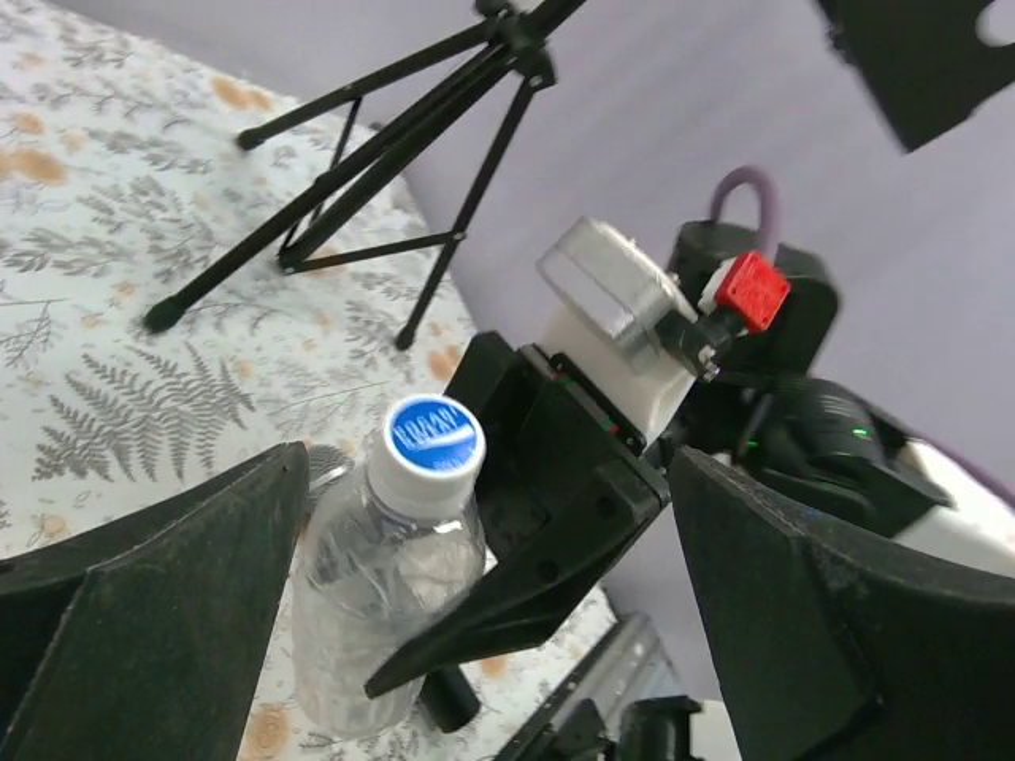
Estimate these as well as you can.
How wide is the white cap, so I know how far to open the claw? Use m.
0.029m
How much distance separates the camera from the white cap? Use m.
0.165m
